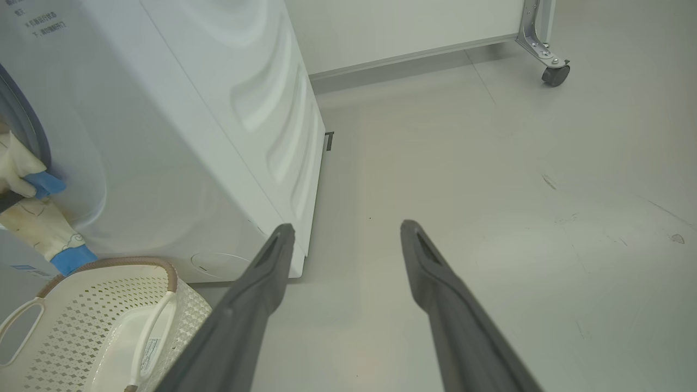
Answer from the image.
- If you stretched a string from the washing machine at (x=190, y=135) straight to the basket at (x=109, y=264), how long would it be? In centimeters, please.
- 35.2 centimeters.
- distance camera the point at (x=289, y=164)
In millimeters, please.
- 451 millimeters.
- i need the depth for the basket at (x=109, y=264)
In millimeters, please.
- 421 millimeters.
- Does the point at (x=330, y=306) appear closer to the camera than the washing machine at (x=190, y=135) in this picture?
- No.
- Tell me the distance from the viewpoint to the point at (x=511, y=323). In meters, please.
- 0.362 meters.
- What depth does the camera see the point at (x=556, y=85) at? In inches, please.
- 25.5 inches.
